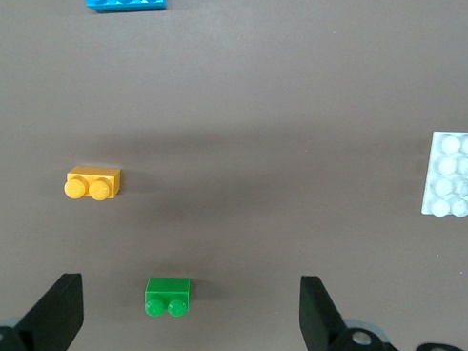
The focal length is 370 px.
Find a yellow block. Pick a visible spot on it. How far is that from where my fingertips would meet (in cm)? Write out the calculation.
Where the fingertips would meet: pixel (193, 284), depth ≈ 16.4 cm
Yellow block: pixel (97, 183), depth ≈ 47.7 cm
Ahead = object depth - fingertip depth = 47.7 - 16.4 = 31.3 cm
Right of the fingertips ≈ -14.3 cm
Down from the fingertips ≈ -1.2 cm
Distance = √(ahead² + right² + down²) = √(31.3² + (-14.3)² + (-1.2)²) = 34.4 cm
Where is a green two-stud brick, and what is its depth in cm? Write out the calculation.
Location: (168, 295)
Edge pixels: (145, 297), (189, 297)
Apparent size = 189 - 145 = 44 px
Actual size ≈ 6.3 cm
Distance from the camera = focal length · actual size / apparent size = 370 · 6.3 / 44 = 53.0 cm
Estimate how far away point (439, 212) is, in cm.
55.3
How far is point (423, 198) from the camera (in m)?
0.555
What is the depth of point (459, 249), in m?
0.575
